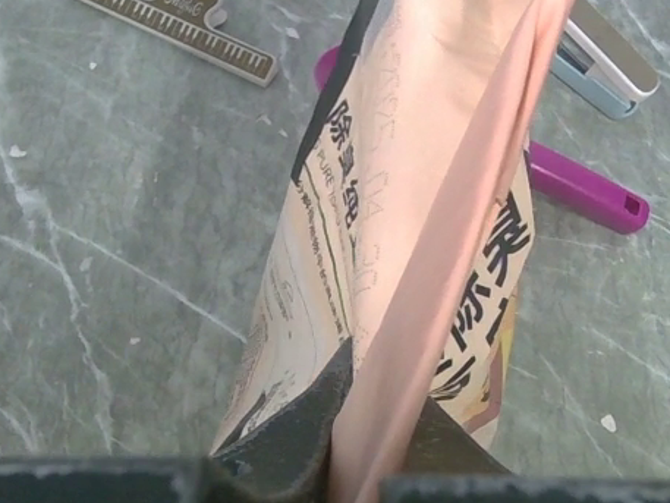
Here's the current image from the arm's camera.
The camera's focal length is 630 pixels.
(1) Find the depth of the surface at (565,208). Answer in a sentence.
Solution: I'd say 41.6 cm.
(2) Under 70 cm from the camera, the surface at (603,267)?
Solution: yes
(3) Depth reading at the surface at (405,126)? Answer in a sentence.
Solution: The camera is 12.9 cm from the surface at (405,126).
